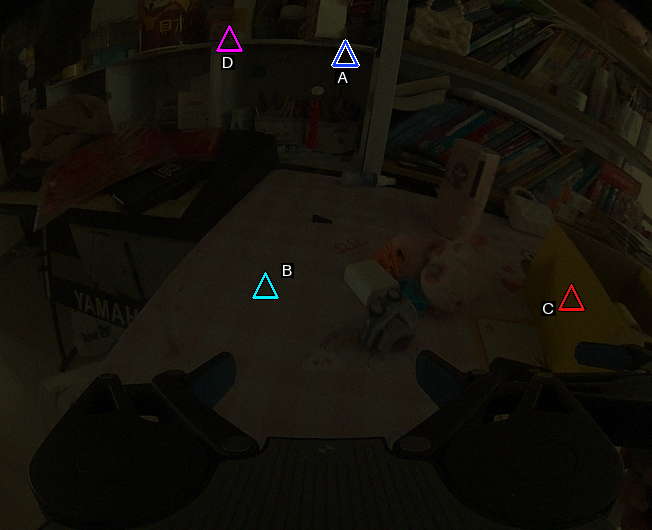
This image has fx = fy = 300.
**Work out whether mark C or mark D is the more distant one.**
Of the pair mark C and mark D, the one farther out is mark D.

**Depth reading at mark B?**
Mark B is at a depth of 34.4 cm.

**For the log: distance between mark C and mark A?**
The distance of mark C from mark A is about 79.3 cm.

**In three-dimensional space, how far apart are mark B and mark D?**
Mark B and mark D sit about 65.7 cm from each other.

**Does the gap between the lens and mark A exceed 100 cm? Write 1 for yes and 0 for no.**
0

